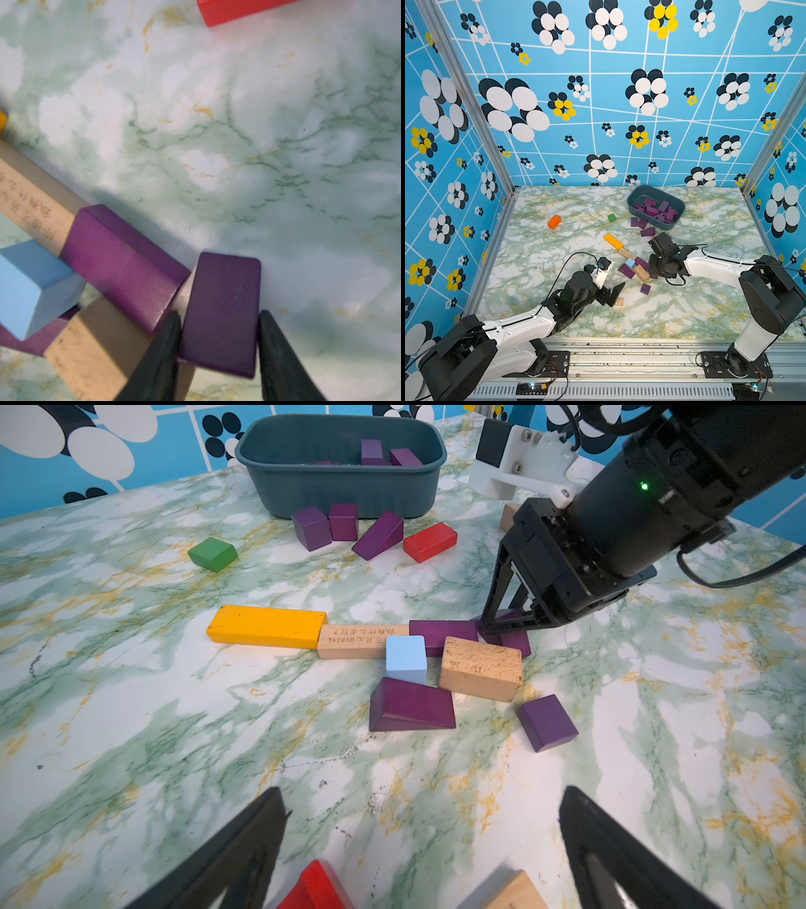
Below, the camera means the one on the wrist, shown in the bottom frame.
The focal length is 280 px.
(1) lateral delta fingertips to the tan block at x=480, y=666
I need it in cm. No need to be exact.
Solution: 5cm right
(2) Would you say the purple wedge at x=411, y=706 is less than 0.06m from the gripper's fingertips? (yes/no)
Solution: no
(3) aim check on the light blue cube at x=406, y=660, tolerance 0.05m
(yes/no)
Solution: yes
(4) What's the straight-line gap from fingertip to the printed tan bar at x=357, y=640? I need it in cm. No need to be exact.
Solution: 16cm
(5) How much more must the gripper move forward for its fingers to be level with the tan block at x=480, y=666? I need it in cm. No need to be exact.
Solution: 12cm
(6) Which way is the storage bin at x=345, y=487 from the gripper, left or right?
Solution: left
